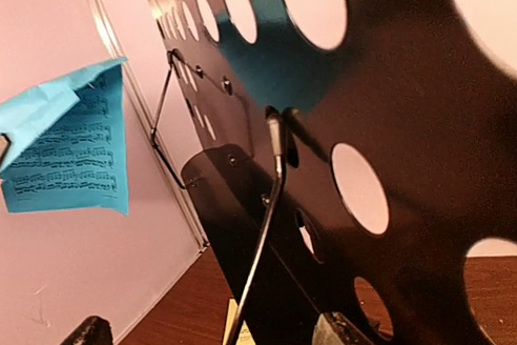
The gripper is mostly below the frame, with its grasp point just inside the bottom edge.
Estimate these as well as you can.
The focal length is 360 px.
Tell me if the blue sheet at pixel <80, 161> is further right than the fingers.
1: No 2: Yes
1
depth from camera for the blue sheet at pixel <80, 161>
1: 0.43 meters 2: 0.72 meters
1
